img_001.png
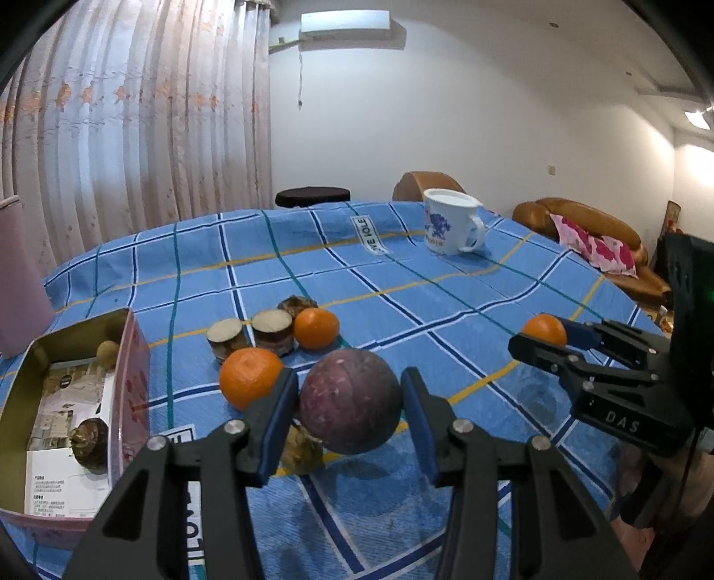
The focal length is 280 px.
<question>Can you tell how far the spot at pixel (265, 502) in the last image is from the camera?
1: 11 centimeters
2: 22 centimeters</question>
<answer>1: 11 centimeters</answer>
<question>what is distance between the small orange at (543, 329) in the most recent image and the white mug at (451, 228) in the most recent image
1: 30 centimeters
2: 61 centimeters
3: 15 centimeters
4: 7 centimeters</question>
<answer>1: 30 centimeters</answer>
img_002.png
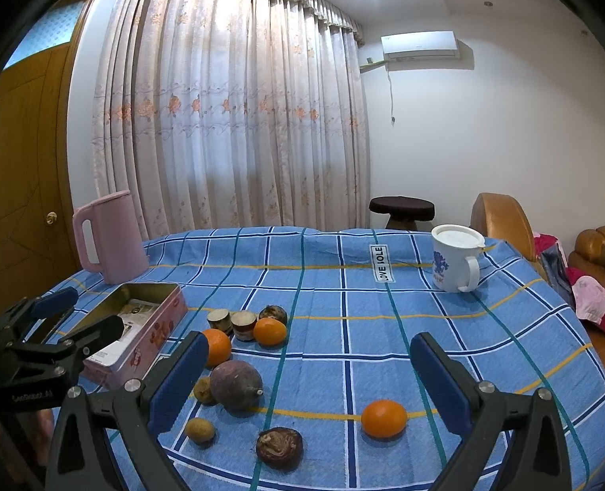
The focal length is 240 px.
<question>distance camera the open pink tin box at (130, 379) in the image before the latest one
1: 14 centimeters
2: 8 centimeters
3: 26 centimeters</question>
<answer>1: 14 centimeters</answer>
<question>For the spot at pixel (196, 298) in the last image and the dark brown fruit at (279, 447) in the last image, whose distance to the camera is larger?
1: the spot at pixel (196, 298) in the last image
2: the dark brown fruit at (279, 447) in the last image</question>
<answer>1: the spot at pixel (196, 298) in the last image</answer>
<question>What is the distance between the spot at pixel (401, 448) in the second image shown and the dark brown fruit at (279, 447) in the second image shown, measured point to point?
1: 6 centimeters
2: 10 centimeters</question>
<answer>2: 10 centimeters</answer>
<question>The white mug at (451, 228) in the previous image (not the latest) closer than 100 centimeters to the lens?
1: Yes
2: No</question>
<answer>1: Yes</answer>
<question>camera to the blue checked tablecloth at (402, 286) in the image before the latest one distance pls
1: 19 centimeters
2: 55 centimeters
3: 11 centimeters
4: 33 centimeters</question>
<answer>4: 33 centimeters</answer>
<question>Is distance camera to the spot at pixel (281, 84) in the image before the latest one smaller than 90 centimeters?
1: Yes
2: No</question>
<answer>2: No</answer>
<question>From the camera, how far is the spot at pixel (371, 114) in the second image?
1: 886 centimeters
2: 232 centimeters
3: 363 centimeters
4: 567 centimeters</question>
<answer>2: 232 centimeters</answer>
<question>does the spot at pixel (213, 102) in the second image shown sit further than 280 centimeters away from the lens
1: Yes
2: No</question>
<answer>2: No</answer>
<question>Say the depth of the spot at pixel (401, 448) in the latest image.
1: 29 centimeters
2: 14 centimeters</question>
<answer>2: 14 centimeters</answer>
